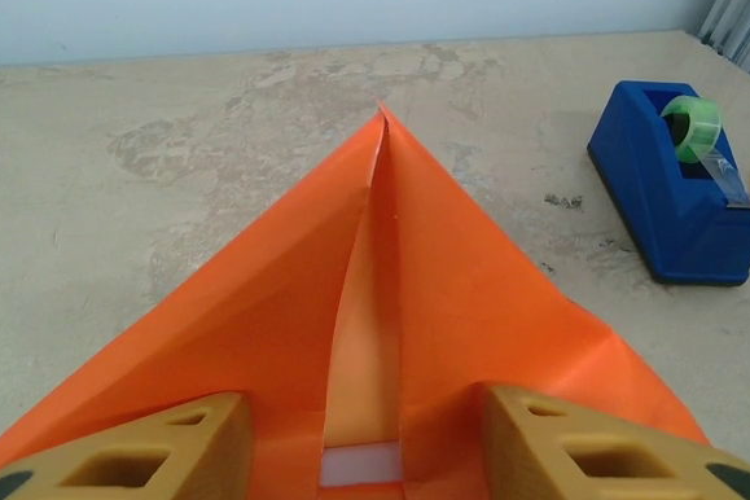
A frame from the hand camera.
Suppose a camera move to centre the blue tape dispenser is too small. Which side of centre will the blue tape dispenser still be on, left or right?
right
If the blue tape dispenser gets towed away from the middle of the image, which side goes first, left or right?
right
